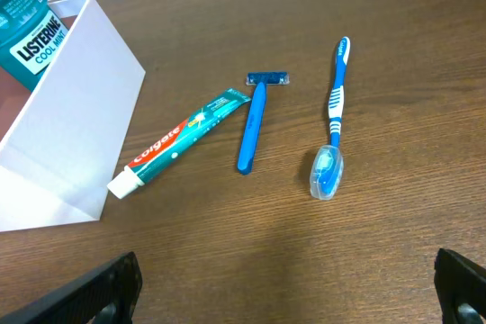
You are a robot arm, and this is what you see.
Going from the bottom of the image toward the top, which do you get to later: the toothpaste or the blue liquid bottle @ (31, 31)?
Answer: The blue liquid bottle
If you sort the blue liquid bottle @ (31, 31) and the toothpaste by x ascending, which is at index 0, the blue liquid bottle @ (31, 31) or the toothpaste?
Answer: The blue liquid bottle
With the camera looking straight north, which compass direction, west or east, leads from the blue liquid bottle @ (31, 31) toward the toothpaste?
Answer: East
